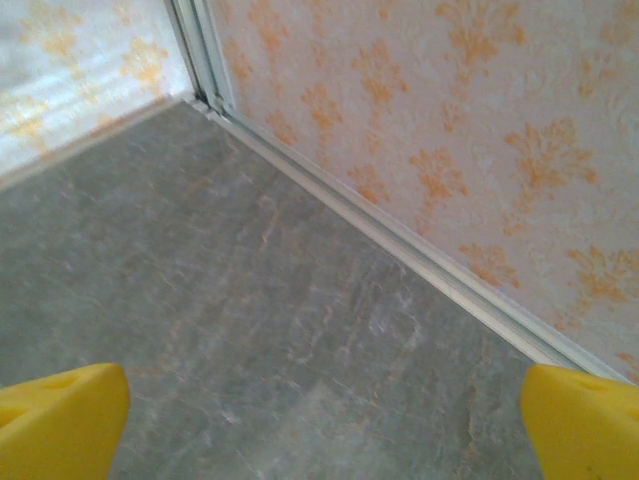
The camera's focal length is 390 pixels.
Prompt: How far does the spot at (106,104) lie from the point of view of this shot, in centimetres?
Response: approx. 45.2cm

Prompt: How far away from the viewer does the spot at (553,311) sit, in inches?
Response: approx. 12.1in

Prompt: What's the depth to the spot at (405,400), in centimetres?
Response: approx. 25.1cm

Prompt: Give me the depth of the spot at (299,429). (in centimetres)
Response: approx. 24.3cm

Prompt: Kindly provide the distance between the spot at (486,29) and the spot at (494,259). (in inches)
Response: approx. 7.0in

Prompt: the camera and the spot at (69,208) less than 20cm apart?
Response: no

